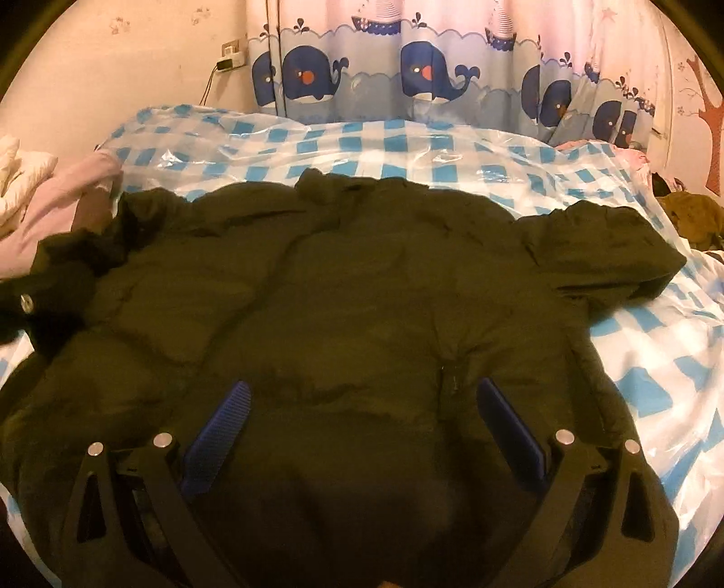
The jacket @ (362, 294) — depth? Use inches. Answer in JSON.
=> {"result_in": 8.0}
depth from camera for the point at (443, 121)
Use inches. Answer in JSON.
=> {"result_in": 29.3}
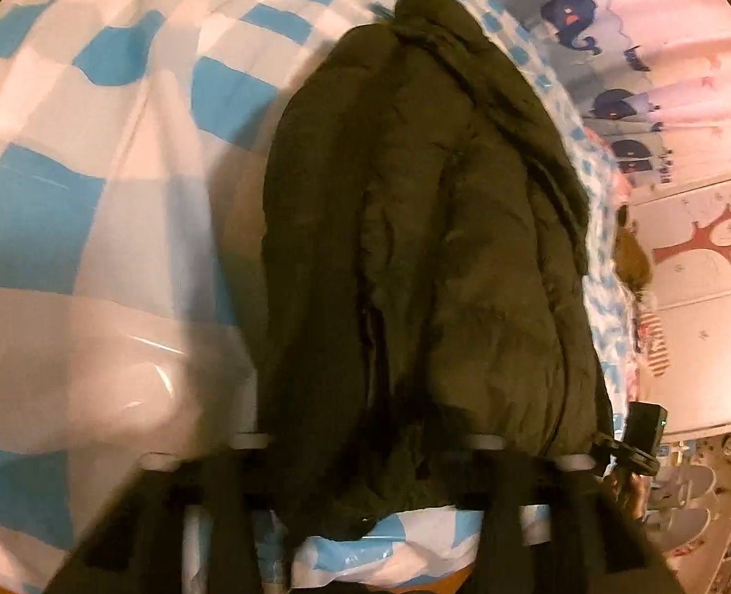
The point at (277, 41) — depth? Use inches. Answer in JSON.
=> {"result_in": 6.1}
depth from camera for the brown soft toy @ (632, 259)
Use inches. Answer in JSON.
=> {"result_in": 40.7}
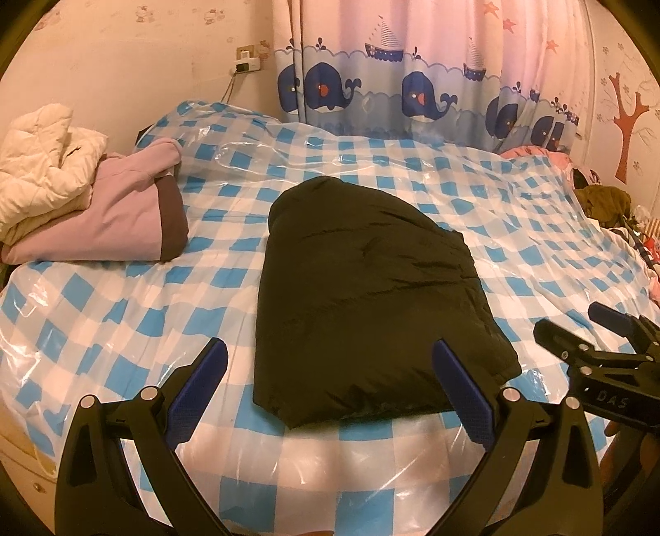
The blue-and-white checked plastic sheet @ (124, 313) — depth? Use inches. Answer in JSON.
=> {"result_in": 12.9}
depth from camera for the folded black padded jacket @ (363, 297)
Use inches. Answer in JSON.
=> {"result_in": 9.2}
